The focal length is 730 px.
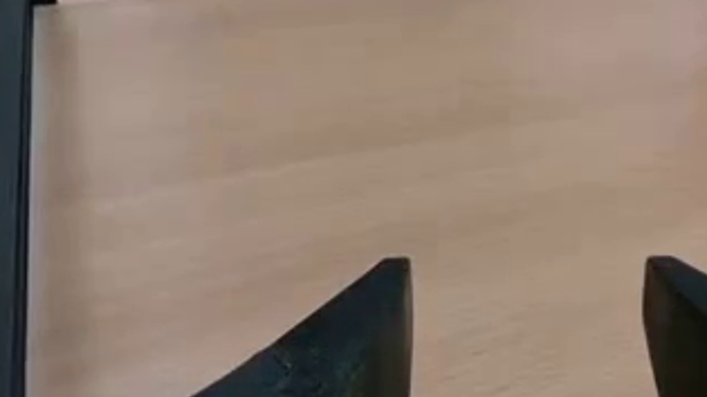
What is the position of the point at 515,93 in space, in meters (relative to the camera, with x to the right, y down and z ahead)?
(0.059, -0.038, 0.256)

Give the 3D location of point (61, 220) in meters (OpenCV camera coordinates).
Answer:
(-0.080, 0.006, 0.217)

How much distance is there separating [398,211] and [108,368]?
8.8cm

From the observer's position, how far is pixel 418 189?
0.227 meters

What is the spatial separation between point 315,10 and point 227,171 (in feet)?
0.279

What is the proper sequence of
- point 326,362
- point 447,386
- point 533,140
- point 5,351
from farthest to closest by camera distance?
point 533,140, point 447,386, point 5,351, point 326,362

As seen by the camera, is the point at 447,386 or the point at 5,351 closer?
the point at 5,351

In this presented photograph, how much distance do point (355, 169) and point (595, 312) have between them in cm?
8.6

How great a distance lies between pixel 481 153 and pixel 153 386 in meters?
0.119

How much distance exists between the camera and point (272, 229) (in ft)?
0.711

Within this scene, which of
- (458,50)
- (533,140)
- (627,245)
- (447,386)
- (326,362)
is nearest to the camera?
(326,362)

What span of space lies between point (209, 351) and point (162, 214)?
4.7 centimetres

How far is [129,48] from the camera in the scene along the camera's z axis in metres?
0.263

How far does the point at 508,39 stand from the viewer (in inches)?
10.80

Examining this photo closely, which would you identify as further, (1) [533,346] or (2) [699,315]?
(1) [533,346]

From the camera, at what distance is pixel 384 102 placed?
0.251 m

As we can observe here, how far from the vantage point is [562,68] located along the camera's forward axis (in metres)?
0.264

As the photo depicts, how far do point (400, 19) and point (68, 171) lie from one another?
129mm

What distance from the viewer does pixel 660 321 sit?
9.4 cm

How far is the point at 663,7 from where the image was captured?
0.290 metres

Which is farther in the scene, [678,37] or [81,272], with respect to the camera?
[678,37]

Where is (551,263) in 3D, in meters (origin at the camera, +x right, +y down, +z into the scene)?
(0.059, 0.019, 0.211)

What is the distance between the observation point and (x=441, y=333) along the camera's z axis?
19.6 cm
